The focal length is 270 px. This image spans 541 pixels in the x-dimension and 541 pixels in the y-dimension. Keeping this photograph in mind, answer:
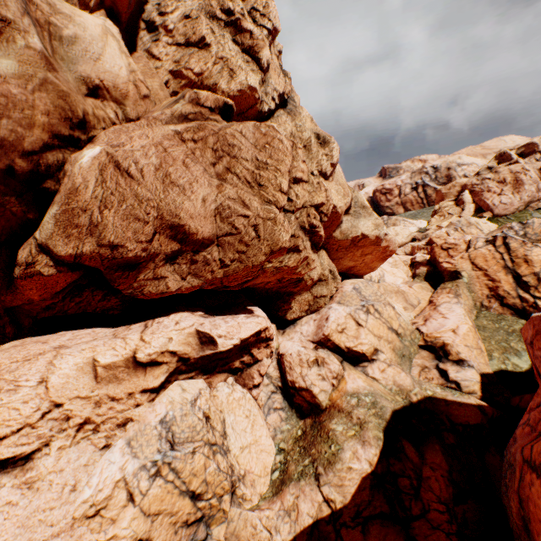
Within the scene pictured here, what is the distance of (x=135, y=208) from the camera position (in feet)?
34.6

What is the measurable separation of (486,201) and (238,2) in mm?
35275

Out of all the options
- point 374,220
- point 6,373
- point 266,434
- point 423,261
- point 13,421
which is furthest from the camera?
point 423,261

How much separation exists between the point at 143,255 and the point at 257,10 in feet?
55.6

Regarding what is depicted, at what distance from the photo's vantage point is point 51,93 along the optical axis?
9.85 meters

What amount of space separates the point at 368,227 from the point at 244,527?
18.5 metres

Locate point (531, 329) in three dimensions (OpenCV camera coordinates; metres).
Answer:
(9.49, 2.14, 9.84)

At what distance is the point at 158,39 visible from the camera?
15203 mm

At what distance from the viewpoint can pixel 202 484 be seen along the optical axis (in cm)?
1140

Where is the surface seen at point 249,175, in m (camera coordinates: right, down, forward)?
(-0.97, -4.46, 12.69)

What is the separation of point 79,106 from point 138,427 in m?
13.0

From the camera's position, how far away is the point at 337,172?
19125mm

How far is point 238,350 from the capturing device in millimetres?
15375

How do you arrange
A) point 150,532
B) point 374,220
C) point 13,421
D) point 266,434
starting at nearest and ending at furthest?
point 13,421 → point 150,532 → point 266,434 → point 374,220

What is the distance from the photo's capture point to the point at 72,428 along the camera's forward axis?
961 centimetres

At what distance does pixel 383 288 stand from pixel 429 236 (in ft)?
55.0

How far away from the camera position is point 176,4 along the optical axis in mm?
15039

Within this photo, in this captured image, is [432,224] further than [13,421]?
Yes

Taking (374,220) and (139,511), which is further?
(374,220)

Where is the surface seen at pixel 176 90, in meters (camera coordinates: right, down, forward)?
(-5.48, -10.50, 15.73)

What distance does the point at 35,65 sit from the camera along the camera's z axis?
9219mm

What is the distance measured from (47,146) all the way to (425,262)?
3227cm

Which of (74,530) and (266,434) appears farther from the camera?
(266,434)
